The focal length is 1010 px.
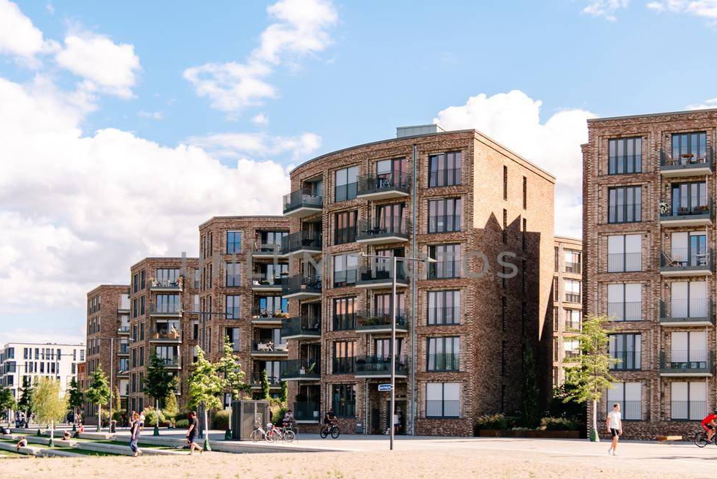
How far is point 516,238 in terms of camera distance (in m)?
66.1

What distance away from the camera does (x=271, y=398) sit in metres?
78.0

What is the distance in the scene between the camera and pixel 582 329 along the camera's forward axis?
185 ft

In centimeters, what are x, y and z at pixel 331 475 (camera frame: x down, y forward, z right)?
(621, 2633, -72)

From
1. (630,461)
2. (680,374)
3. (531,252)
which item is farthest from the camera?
(531,252)

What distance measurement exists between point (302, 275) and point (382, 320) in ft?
37.6

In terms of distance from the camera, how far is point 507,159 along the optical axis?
65.9 m

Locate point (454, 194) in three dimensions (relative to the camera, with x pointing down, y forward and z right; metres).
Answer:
(-2.76, 61.55, 5.86)

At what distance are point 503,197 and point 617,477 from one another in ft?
134

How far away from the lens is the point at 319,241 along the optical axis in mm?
70924

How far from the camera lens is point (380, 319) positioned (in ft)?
205

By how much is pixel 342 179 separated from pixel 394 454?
33733 millimetres

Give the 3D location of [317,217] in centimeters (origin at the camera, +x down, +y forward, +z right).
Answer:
(-157, 7246, -292)

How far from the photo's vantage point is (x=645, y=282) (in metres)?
58.1

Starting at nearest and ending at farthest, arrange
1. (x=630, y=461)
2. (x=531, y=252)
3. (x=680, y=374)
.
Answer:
(x=630, y=461) → (x=680, y=374) → (x=531, y=252)

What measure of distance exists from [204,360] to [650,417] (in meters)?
25.2

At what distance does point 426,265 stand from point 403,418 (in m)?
9.59

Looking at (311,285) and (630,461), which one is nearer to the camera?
(630,461)

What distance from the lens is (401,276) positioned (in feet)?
206

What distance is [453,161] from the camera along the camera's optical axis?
62.2m

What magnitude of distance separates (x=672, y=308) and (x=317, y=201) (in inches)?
989

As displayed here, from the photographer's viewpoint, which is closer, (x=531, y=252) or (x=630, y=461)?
(x=630, y=461)

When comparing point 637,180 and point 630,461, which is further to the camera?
point 637,180
